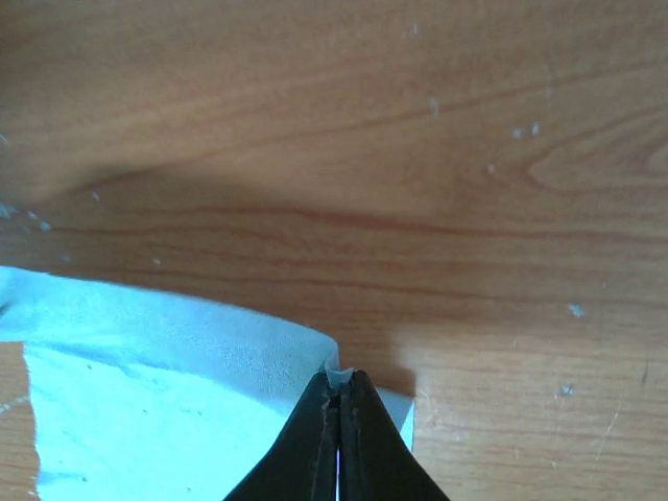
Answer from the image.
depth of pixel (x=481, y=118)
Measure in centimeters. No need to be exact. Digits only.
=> 10
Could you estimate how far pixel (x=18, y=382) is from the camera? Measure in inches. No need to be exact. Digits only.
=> 6
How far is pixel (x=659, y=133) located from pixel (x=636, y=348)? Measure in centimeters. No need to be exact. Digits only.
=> 5
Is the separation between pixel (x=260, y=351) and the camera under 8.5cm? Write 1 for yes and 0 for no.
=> 0
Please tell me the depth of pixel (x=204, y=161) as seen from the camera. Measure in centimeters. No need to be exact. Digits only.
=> 12
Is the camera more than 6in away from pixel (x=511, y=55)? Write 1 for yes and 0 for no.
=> 0
